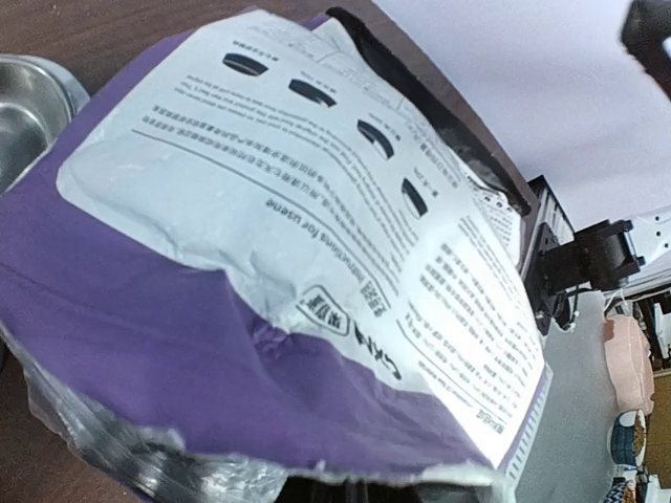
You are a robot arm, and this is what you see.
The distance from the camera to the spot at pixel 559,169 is 22 inches.
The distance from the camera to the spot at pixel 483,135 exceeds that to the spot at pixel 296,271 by 16 inches.
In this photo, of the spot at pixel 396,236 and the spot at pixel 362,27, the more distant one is the spot at pixel 362,27.
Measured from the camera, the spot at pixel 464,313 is 5 inches away.
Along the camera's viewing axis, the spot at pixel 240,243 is 4 inches out.
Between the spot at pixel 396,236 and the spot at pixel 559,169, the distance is 23 inches.
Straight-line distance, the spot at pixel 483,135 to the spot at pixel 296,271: 20 inches.
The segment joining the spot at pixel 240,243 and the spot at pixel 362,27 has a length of 9 inches.
